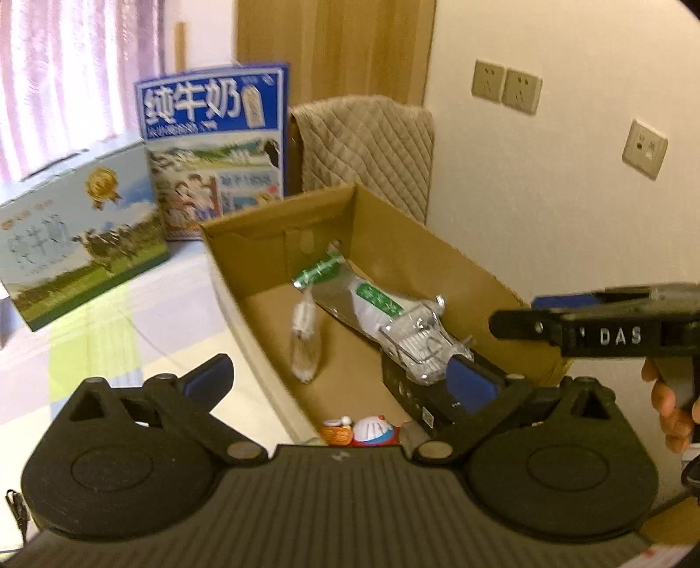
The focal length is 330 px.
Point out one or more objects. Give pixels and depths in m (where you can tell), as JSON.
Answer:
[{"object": "green label", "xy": [377, 301], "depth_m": 0.357}, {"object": "small round toy", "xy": [371, 430], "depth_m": 0.257}, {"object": "open cardboard box", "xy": [262, 267], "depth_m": 0.409}, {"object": "clear plastic packet", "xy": [419, 345]}, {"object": "black box", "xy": [411, 393], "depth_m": 0.281}]

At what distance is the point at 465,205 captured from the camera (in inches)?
31.08

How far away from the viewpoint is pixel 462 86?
649 millimetres

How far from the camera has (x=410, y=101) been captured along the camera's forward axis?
72.3 cm

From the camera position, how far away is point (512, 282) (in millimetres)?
749

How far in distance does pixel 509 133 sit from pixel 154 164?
70.6 cm

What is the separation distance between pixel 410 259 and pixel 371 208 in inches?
3.33

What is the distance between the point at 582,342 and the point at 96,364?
468 millimetres

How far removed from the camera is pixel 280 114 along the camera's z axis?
1.310 ft

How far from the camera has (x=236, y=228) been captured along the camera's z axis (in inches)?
13.89

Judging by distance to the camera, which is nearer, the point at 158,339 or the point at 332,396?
the point at 332,396

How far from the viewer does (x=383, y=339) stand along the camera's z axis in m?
0.31

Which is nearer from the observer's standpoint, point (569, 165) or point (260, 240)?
point (260, 240)

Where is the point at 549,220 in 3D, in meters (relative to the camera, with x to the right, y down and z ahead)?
(0.465, -0.129, 0.614)

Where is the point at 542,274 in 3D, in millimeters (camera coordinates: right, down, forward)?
(480, -8, 671)

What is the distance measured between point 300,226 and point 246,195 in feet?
0.44

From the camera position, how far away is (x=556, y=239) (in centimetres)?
61.5

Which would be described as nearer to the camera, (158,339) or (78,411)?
(78,411)
